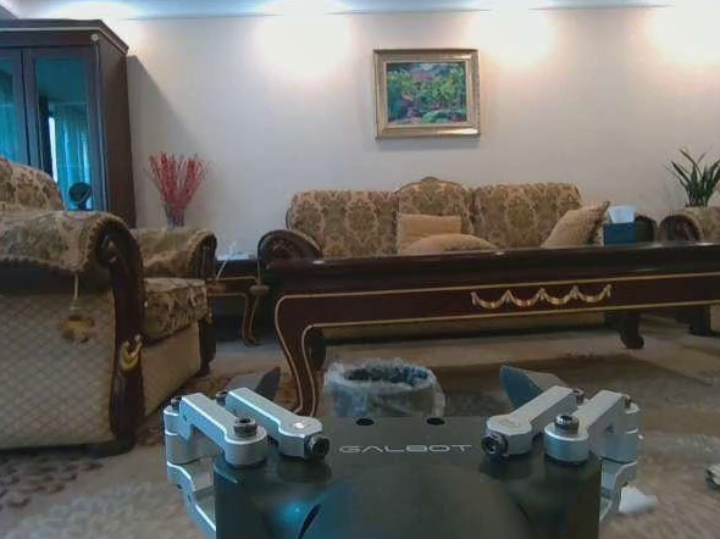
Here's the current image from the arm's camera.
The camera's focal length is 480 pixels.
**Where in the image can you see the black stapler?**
not in view

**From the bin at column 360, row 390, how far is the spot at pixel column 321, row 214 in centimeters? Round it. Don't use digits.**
two hundred fifty-one centimetres

